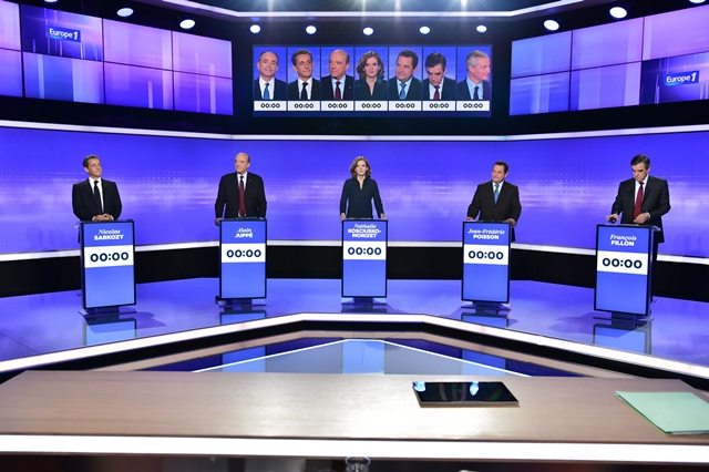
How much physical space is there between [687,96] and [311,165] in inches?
164

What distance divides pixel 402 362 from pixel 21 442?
3.13 metres

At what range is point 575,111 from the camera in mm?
6398

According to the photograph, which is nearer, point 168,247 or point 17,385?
point 17,385

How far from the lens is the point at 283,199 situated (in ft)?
23.8

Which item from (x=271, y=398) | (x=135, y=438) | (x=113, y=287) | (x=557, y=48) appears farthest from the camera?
(x=557, y=48)

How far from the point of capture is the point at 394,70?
6879 millimetres

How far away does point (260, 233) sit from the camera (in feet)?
17.9

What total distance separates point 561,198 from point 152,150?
4863mm

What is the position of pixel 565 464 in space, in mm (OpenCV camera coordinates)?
(504, 547, 1371)

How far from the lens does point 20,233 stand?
230 inches

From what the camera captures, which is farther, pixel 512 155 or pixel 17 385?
pixel 512 155

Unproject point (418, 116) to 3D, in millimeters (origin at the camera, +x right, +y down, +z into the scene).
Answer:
(768, -1435, 6914)

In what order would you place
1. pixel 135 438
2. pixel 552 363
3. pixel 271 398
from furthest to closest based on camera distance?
pixel 552 363 → pixel 271 398 → pixel 135 438

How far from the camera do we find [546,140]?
22.4 ft

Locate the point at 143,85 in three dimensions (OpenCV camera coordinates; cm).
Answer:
(-241, -171, 654)

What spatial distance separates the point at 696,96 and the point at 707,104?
0.70 feet

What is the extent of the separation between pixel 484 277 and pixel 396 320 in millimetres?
943

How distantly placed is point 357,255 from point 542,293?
2258mm

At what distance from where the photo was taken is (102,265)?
16.1 ft

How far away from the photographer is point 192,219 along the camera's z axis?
717 centimetres

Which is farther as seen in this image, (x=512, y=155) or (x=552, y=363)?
(x=512, y=155)

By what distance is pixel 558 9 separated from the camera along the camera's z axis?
6250 millimetres
